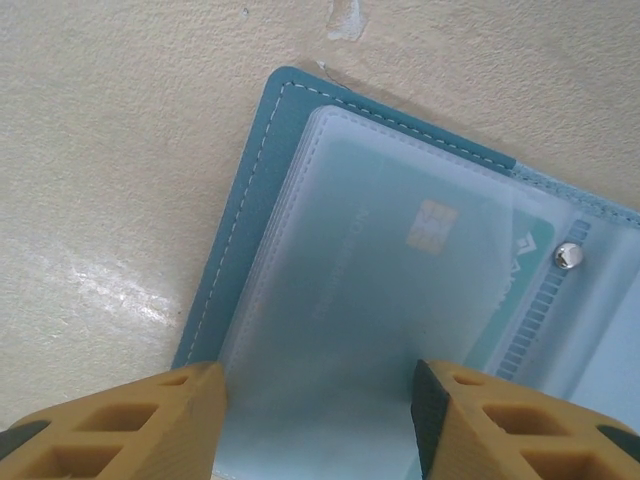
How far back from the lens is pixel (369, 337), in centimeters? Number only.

9.1

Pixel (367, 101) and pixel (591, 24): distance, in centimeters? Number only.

5.5

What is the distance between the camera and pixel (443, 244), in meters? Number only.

0.089

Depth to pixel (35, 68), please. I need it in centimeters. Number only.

9.1

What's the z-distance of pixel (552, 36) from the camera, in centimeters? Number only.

9.1

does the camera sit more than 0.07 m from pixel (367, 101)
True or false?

true

